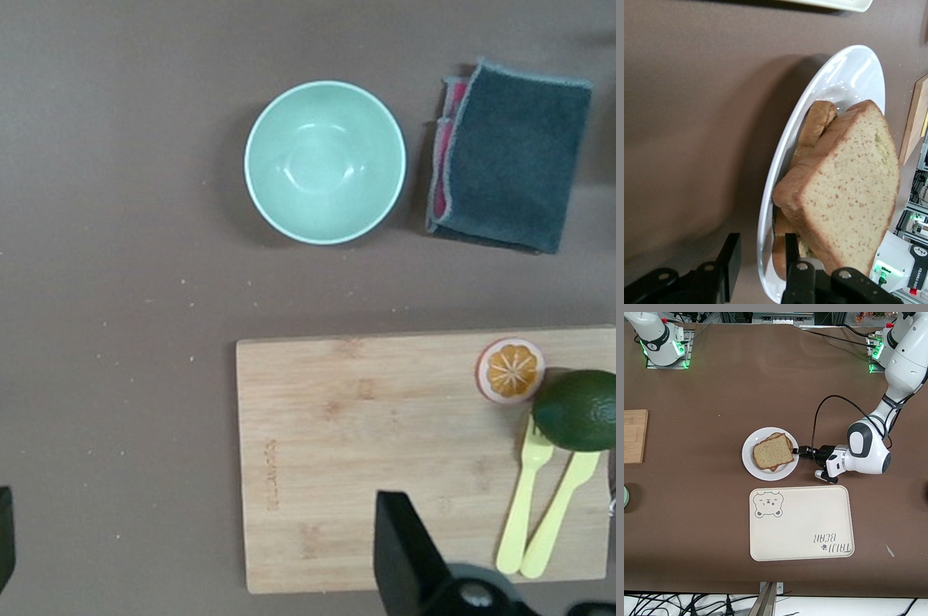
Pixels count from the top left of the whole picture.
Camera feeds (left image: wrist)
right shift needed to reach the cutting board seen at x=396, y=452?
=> Yes
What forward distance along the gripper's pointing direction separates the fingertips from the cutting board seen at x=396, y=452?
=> About 35.6 cm, forward only.
